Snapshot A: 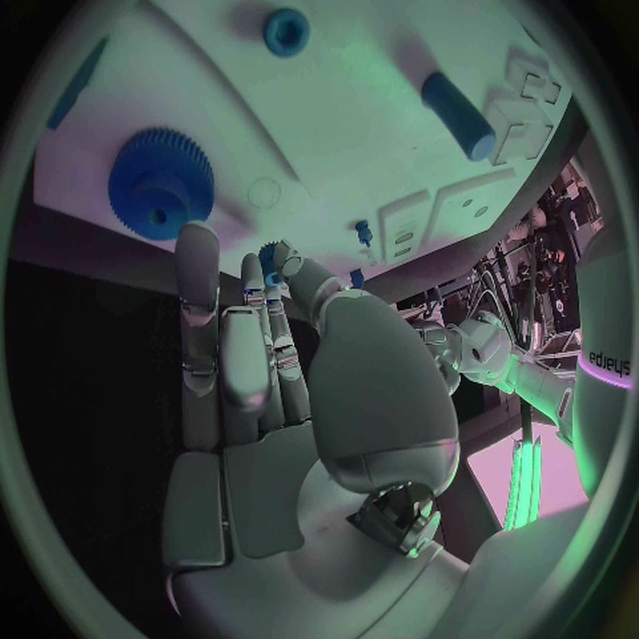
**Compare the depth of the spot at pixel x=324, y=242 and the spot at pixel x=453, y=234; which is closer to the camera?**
The spot at pixel x=324, y=242.

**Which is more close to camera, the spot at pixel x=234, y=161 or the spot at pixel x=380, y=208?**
The spot at pixel x=234, y=161.

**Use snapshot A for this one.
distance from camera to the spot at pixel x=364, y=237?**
6.4 inches.

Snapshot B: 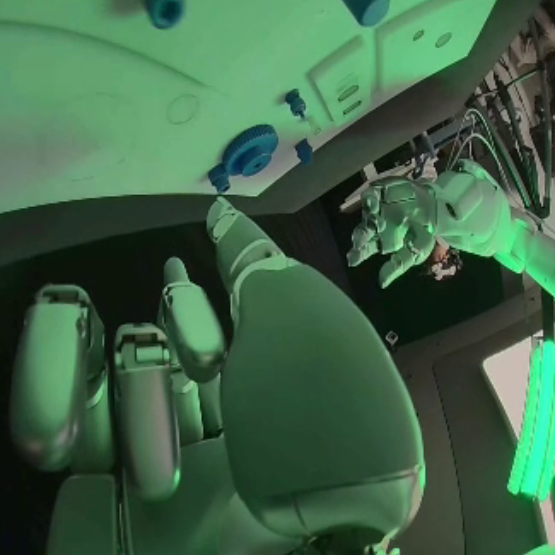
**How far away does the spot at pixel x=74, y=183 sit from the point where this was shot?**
4.6 inches.

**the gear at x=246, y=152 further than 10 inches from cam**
No.

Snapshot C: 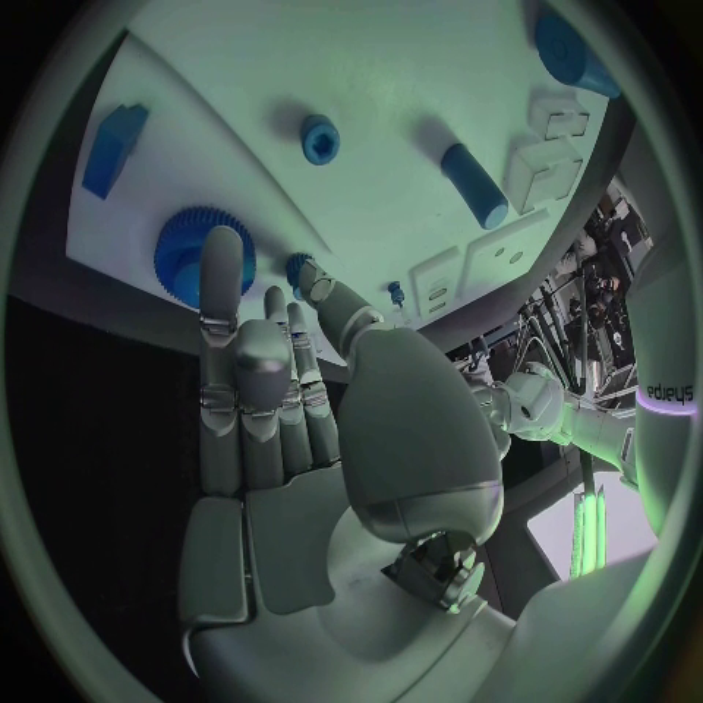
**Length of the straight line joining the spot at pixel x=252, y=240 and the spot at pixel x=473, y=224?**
7.0 inches.

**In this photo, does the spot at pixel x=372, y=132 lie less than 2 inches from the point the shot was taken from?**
No.

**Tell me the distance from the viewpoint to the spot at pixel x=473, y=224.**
5.5 inches.

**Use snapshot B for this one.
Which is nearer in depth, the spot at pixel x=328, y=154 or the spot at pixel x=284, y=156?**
The spot at pixel x=284, y=156.

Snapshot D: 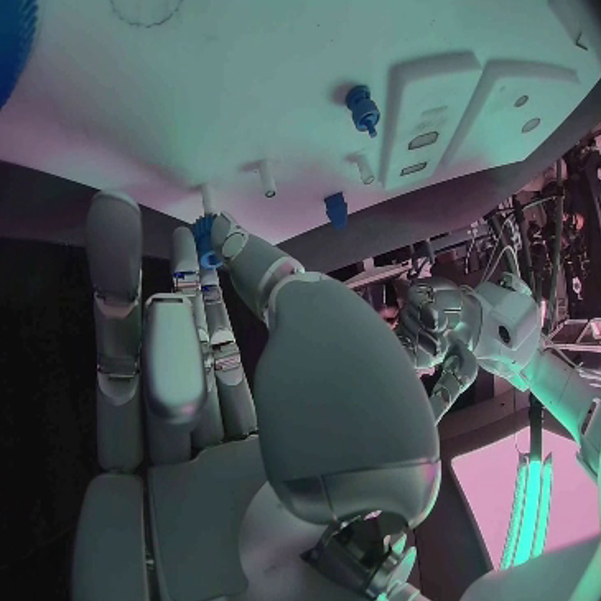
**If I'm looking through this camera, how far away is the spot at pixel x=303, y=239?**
12.5 inches.

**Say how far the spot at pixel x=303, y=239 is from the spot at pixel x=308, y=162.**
6.8 inches.

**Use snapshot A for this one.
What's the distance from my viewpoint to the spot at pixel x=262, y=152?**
3.2 inches.

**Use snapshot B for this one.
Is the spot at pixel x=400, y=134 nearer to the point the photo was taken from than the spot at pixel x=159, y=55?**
No.

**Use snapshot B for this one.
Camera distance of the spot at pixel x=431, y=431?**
62.0 inches.

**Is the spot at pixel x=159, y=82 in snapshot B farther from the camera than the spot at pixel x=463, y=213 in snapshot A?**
No.

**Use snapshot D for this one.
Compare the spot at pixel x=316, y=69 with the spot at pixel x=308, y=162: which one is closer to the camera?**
The spot at pixel x=316, y=69.

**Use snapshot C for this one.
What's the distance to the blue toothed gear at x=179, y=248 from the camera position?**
3.0 inches.

